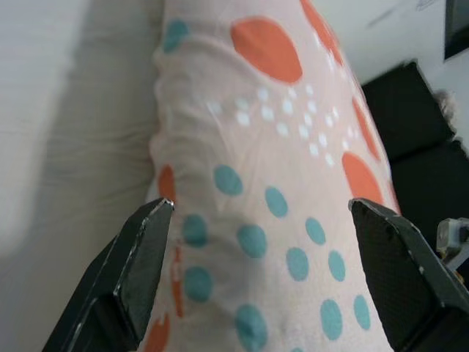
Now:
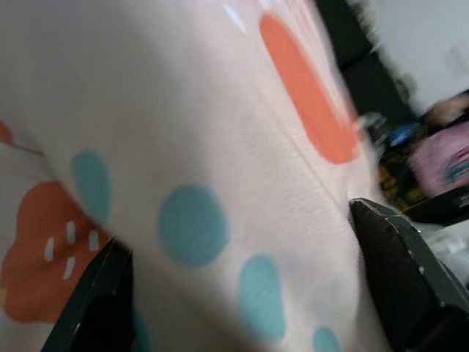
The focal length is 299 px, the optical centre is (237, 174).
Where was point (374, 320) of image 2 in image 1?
out of view
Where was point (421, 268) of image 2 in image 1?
on the gripper
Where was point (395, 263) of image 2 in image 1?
on the gripper
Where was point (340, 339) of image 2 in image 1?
out of view
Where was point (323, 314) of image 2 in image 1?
out of view
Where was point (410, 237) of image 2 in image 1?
on the gripper
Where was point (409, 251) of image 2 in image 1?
on the gripper
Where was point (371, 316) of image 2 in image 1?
out of view
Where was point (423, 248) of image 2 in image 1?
on the gripper
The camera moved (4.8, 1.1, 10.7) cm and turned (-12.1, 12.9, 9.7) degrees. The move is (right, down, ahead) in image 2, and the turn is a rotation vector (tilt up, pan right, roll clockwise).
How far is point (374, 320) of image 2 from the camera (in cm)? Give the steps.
In image 1: out of view, so can't triangulate
Depth by eye ~ 7.4 cm
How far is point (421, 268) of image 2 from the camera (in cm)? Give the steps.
In image 1: it moves with the camera, so can't triangulate
Depth by eye ~ 6.7 cm
